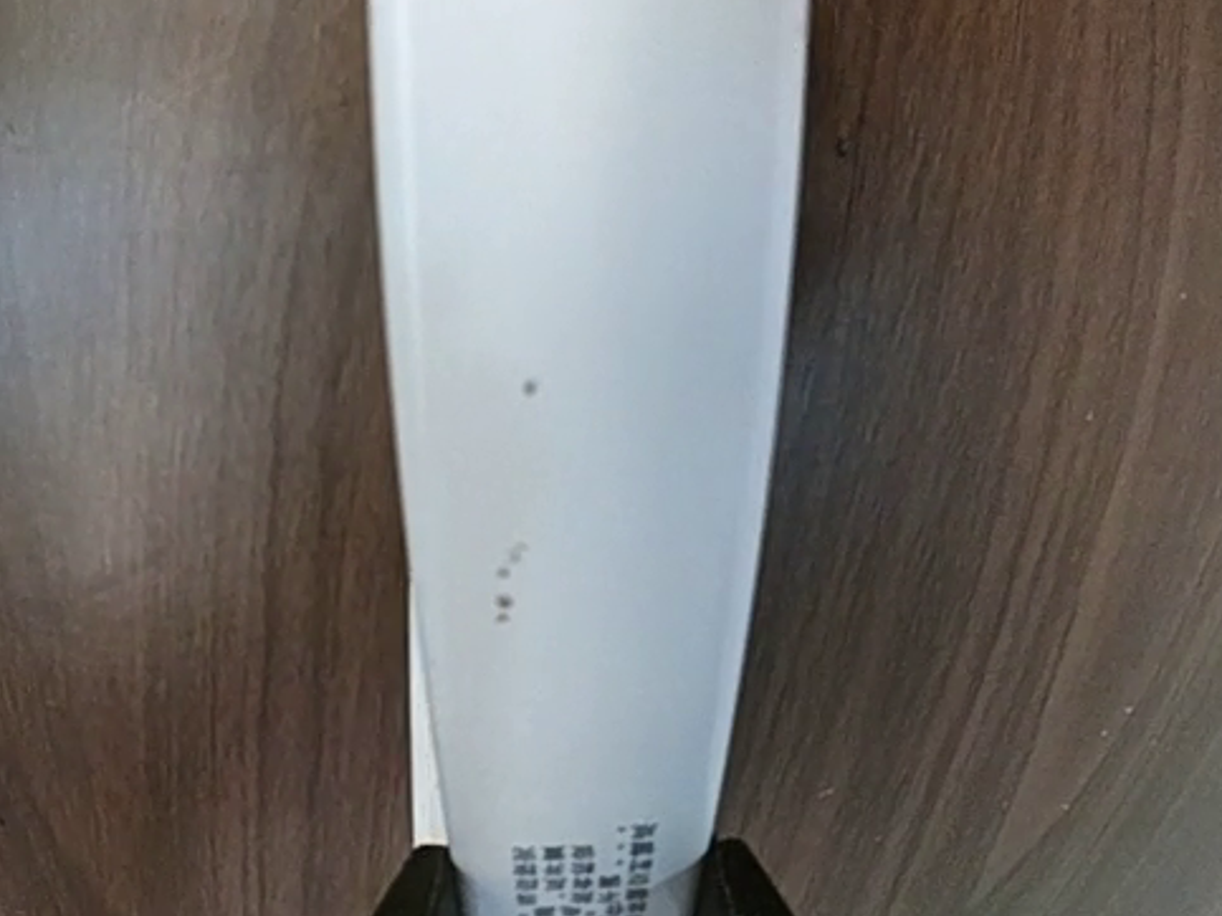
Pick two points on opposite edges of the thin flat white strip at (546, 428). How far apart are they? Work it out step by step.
Real span: about 2.8 cm
Edge pixels: (395, 428), (775, 428)
Span in the image = 775 - 395 = 380 px
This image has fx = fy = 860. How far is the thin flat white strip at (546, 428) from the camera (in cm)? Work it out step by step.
Depth = focal length * real span / span in the image = 860 * 2.8 / 380 = 6.3 cm
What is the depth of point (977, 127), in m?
0.105
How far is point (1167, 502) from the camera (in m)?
0.130
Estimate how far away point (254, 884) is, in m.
0.133
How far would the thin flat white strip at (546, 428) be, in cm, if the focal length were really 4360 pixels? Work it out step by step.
Depth = focal length * real span / span in the image = 4360 * 2.8 / 380 = 32.1 cm
